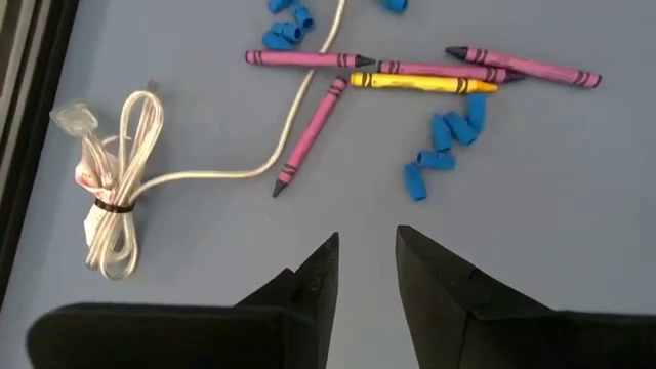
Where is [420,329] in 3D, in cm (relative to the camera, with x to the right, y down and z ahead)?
(2.3, 3.6, 8.5)

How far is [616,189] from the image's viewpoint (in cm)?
19.8

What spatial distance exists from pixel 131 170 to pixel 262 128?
0.291 ft

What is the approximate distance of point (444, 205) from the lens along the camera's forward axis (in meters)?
0.21

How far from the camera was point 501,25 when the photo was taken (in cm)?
21.1

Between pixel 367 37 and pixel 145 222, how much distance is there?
205mm

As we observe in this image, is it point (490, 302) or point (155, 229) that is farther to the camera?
point (155, 229)

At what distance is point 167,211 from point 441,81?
207 millimetres

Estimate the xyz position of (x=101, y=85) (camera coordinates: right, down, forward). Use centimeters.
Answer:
(-17.5, -7.8, 25.2)

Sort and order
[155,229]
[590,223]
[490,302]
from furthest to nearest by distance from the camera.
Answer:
[155,229] → [590,223] → [490,302]

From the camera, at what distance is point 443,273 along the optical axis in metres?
0.07

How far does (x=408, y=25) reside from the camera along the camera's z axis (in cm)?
22.0

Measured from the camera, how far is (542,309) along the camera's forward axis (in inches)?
2.33

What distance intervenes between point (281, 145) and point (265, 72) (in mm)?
54

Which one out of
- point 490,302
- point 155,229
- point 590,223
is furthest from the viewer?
point 155,229

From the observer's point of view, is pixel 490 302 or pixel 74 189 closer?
pixel 490 302

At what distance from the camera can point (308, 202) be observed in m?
0.22

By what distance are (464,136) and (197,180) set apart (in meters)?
0.18

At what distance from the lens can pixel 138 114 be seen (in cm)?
23.6

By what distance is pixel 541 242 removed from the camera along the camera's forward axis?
0.663 feet

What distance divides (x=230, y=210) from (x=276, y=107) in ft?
0.26

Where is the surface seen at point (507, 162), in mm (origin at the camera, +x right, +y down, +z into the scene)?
(111, -16, 207)

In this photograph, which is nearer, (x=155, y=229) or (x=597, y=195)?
(x=597, y=195)
